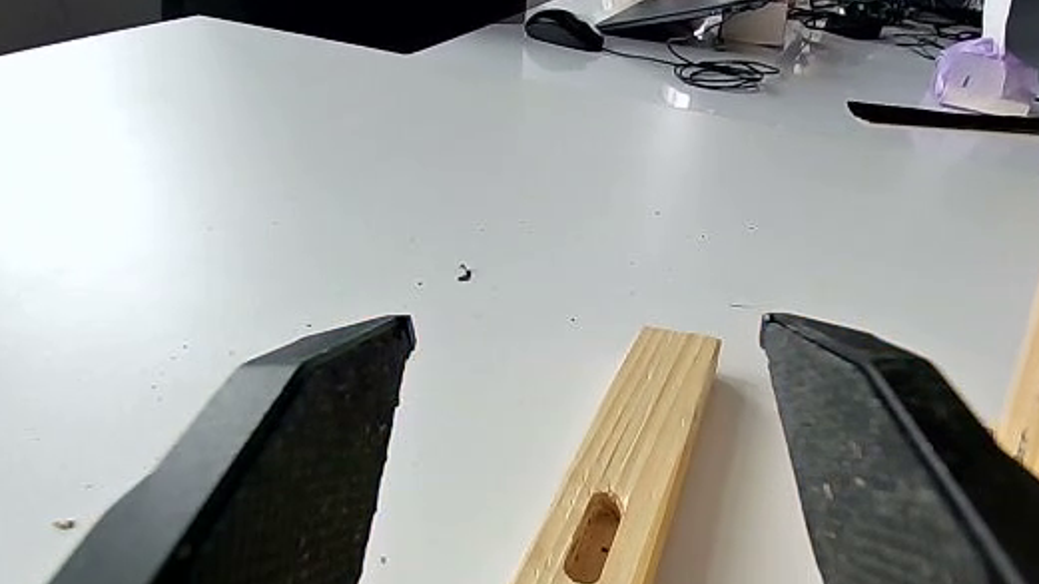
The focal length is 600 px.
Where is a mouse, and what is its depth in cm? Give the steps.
Pixel: (557, 26)
Edge pixels: (528, 19), (603, 37)
Size in pixels = √((603 - 528)² + (37 - 19)²) = 77 px
Real size ≈ 10.1 cm
Depth = focal length × real size / size in pixels = 600 × 10.1 / 77 = 78.7 cm
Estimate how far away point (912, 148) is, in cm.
56.7
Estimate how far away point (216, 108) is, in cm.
44.9
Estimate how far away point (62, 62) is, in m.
0.49
